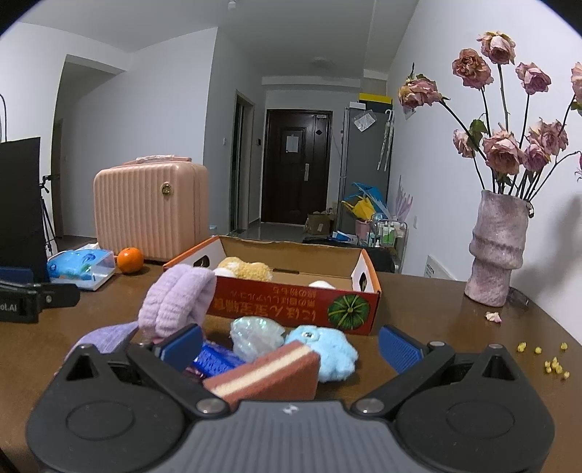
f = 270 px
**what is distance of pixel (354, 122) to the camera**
105.1 inches

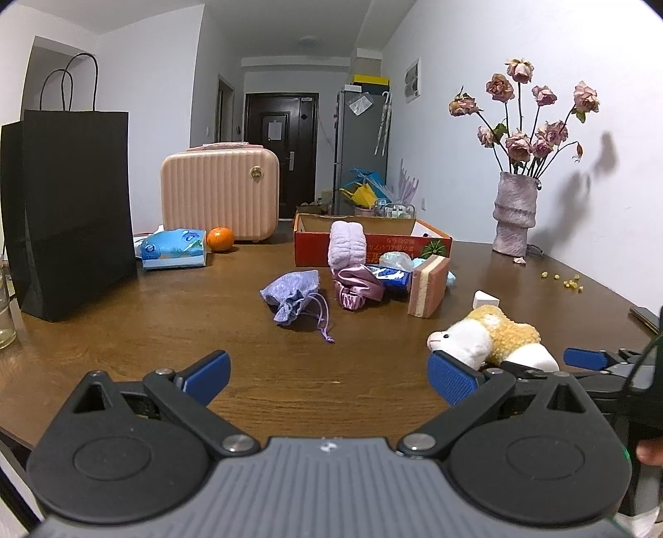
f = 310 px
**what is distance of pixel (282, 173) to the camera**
188.9 inches

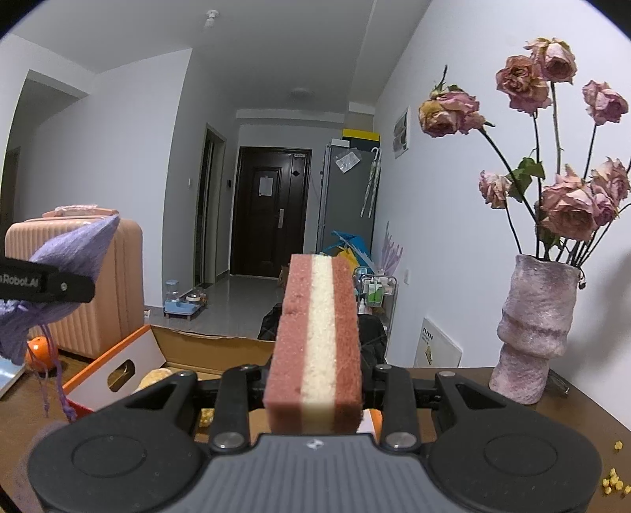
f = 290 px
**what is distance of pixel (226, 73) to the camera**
105.3 inches

